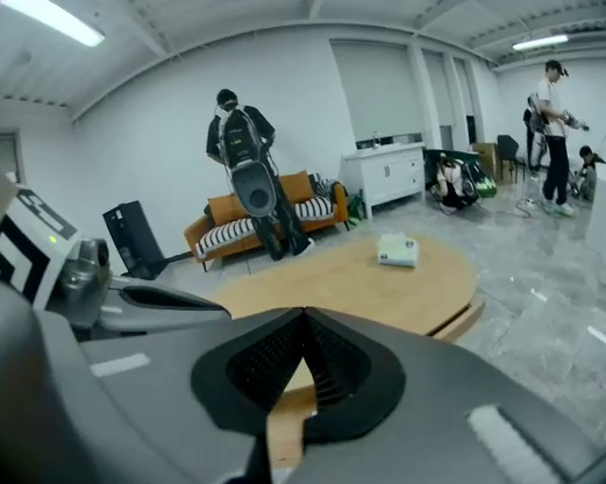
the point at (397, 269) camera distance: 0.53 metres
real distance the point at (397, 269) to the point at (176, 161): 2.47 metres
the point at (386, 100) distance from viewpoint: 1.91 metres
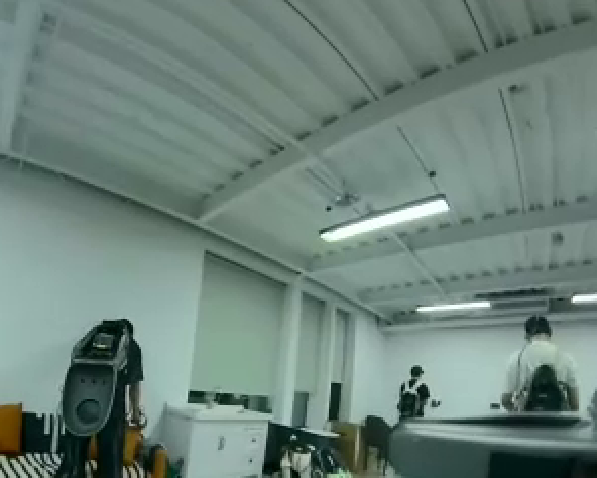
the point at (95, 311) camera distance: 2.01 metres
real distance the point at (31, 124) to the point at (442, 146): 2.95 metres
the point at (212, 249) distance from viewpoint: 3.21 metres
